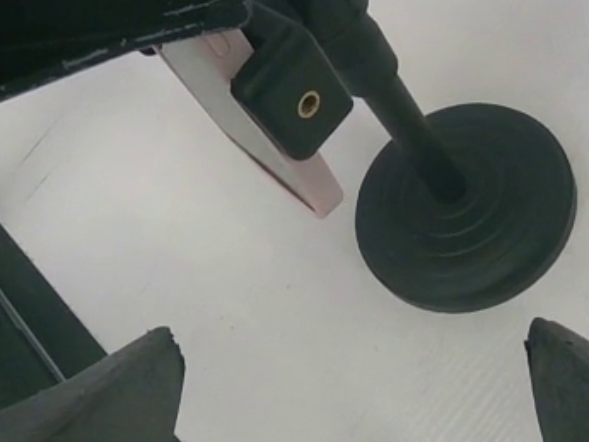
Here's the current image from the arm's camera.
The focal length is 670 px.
Which one is more in the foreground, the spot at pixel column 299, row 393 or the spot at pixel column 84, row 125?
Answer: The spot at pixel column 299, row 393
Estimate depth: the spot at pixel column 395, row 38. (Unit: cm)
Answer: Approx. 41.3 cm
Determine whether the spot at pixel column 545, row 260 is located at a distance greater than 16 cm from the camera.
Answer: Yes
I'm wondering how far the spot at pixel column 466, row 441 is from the spot at pixel column 545, row 260. (Unit: cm)
Answer: Approx. 8.7 cm
Compute the depth of the spot at pixel column 501, row 246 in camera coordinates. (Unit: cm)
Answer: Approx. 29.9 cm
Let me know the depth of the spot at pixel column 466, row 441. (Unit: cm)
Answer: Approx. 27.8 cm
